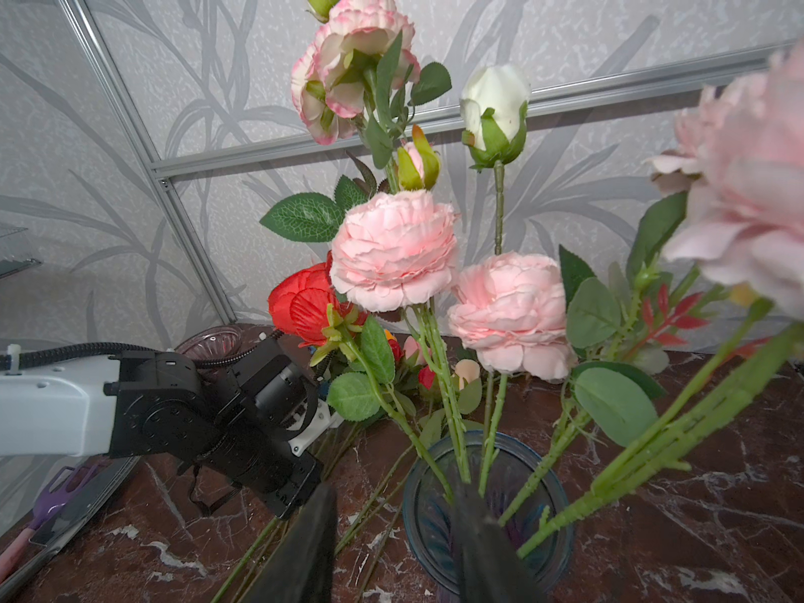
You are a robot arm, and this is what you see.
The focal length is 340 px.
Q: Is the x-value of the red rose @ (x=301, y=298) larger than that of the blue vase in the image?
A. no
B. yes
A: A
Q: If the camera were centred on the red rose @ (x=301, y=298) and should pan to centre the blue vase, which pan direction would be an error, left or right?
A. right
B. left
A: B
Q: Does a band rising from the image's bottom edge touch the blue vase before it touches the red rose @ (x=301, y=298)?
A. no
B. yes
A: B
